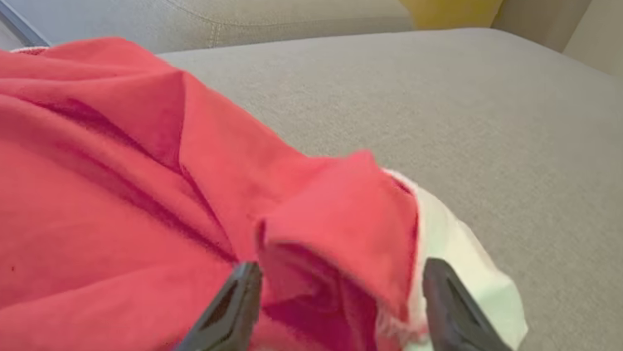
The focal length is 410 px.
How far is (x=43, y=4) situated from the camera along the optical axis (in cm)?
93.0

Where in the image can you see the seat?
(553,158)

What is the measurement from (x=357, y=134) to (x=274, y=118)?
0.231 feet

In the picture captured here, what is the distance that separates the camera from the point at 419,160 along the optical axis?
333 mm

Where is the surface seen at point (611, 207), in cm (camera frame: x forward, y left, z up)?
(32.9, -25.1, -2.7)

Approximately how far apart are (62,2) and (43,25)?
13.1cm

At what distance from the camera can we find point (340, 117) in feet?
1.218

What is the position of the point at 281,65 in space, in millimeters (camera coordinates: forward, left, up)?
(439, 30, 111)

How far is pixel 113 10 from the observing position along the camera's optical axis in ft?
2.433

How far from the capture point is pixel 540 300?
23.4 cm

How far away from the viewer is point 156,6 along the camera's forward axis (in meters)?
0.652

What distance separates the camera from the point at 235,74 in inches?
15.97

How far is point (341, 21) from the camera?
714 millimetres
